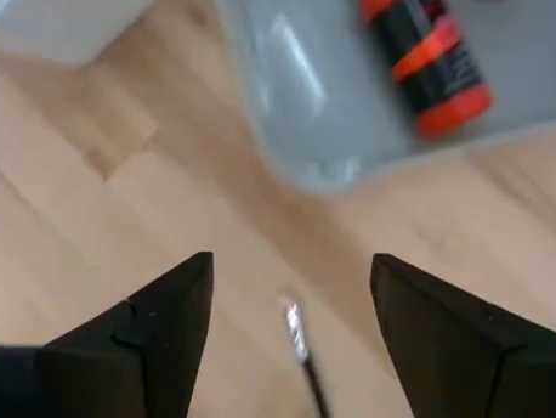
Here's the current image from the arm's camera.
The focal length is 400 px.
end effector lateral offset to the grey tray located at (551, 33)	right by 0.14 m
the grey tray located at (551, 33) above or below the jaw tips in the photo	above
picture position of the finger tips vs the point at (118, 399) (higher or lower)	higher
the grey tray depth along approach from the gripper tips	0.12 m
